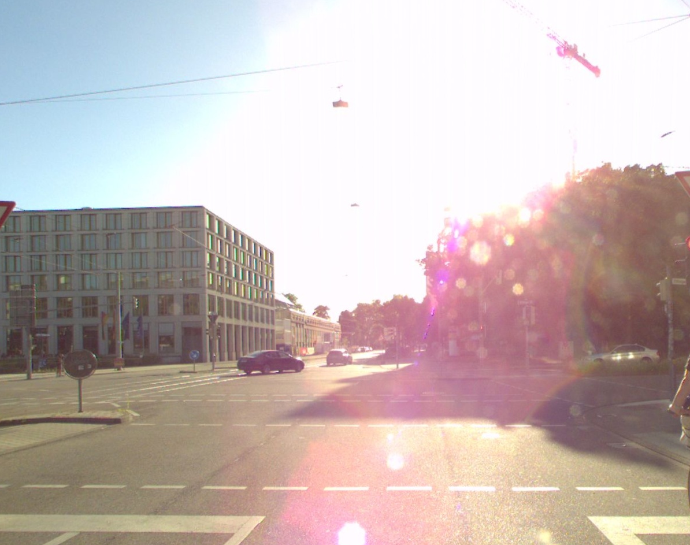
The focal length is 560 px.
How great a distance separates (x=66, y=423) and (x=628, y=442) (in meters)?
10.9

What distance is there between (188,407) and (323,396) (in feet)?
13.7

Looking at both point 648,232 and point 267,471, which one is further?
point 648,232

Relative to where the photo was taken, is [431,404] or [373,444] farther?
[431,404]

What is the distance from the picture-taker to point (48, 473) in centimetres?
737

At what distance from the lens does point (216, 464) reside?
7.56 meters

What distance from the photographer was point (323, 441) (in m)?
9.31

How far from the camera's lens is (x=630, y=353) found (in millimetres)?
30218

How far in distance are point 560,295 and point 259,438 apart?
1431 inches

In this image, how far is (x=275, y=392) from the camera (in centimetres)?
1948

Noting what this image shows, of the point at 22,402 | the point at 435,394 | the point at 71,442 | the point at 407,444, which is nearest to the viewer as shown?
the point at 407,444

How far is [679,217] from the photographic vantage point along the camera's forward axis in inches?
1571

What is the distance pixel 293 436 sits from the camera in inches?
385

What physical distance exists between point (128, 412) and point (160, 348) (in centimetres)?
6888

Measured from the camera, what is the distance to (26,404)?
716 inches

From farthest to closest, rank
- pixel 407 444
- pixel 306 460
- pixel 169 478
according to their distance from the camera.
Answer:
pixel 407 444 > pixel 306 460 > pixel 169 478

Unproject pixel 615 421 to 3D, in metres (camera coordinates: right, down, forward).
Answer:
(5.51, 2.96, 10.49)

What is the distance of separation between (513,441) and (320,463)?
135 inches

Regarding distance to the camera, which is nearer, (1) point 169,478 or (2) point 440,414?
(1) point 169,478

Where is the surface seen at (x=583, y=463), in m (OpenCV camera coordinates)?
(3.19, 2.50, 6.90)

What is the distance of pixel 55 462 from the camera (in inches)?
317

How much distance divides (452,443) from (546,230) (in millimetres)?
35751

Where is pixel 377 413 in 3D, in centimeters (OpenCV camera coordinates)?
(82, 333, 1311)
